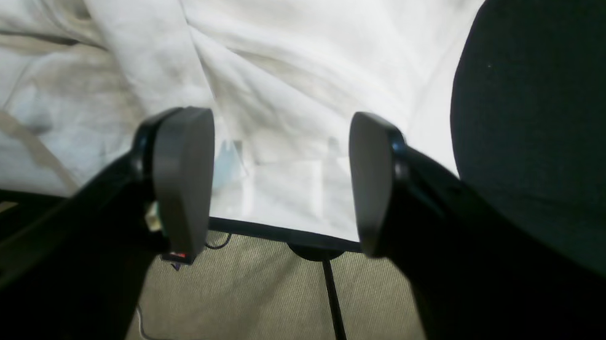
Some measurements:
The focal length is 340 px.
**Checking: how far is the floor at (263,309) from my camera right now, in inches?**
Approximately 42 inches.

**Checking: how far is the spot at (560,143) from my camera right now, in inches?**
Approximately 9 inches.

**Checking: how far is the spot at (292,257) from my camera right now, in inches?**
Approximately 40 inches.

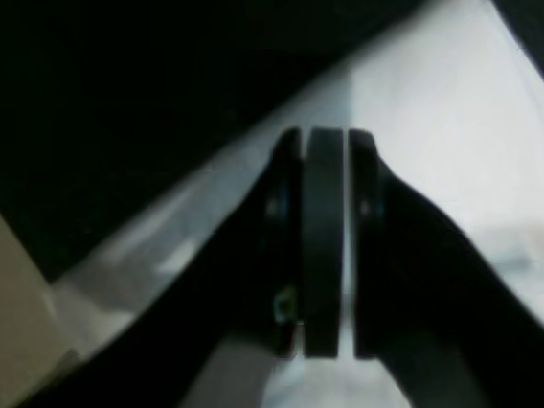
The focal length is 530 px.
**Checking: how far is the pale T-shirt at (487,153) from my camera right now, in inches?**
Approximately 7 inches.

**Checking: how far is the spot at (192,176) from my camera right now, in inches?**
Approximately 8 inches.

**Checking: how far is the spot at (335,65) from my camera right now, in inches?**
Approximately 7 inches.

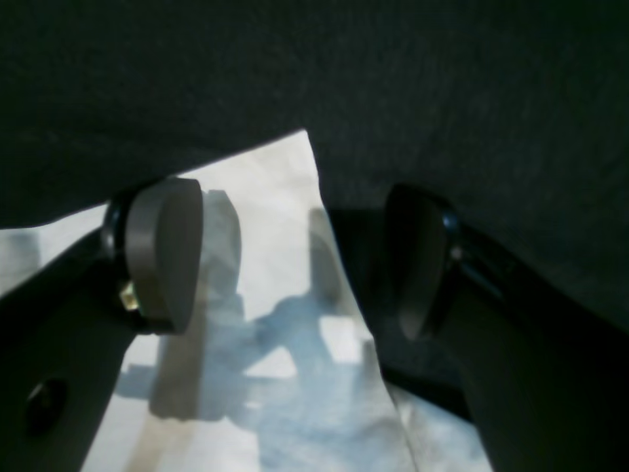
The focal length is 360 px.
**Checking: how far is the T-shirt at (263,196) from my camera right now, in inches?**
Approximately 5 inches.

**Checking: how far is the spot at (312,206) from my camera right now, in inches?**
Approximately 5 inches.

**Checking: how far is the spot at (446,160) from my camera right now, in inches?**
Approximately 5 inches.

